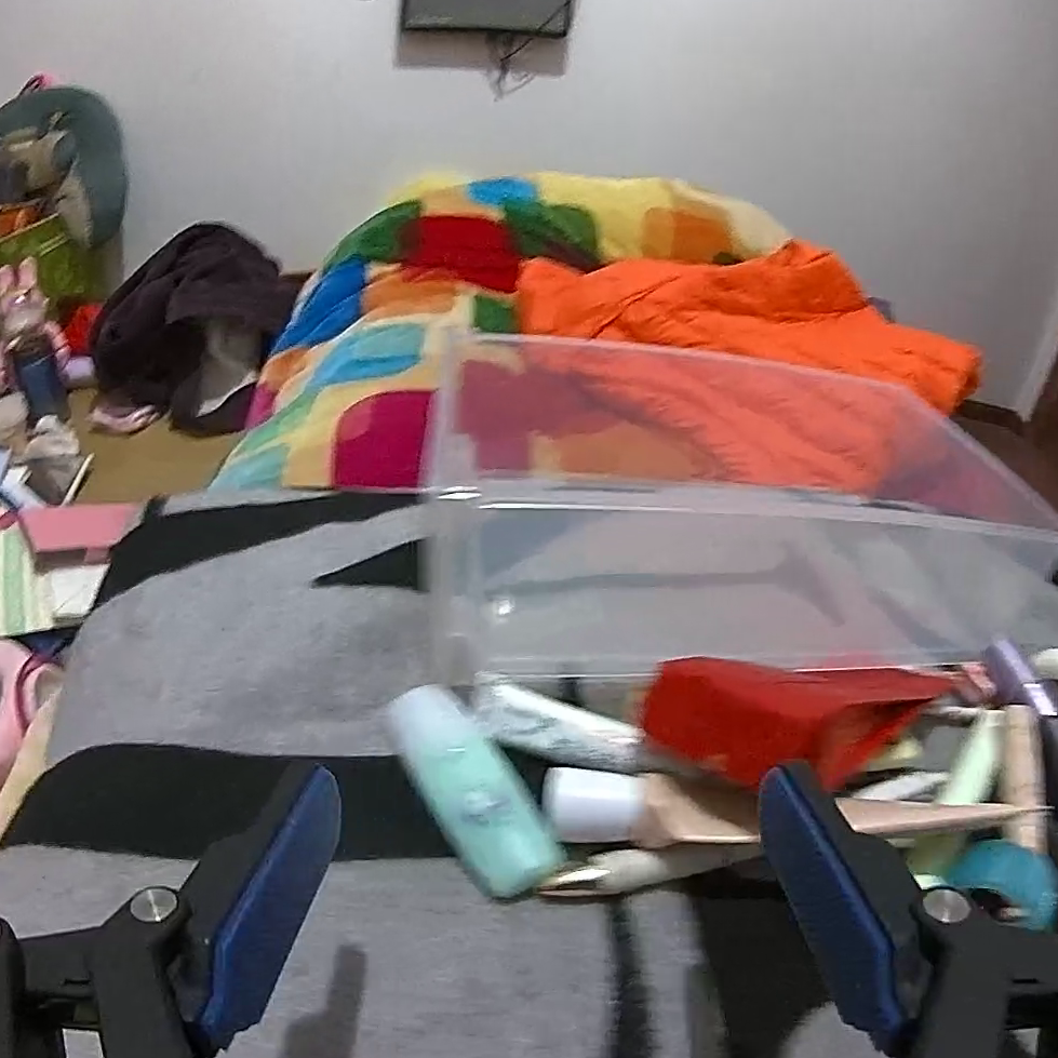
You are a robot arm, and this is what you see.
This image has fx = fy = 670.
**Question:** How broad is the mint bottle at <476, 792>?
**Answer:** About 2.7 centimeters.

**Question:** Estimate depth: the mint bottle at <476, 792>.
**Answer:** About 17.6 centimeters.

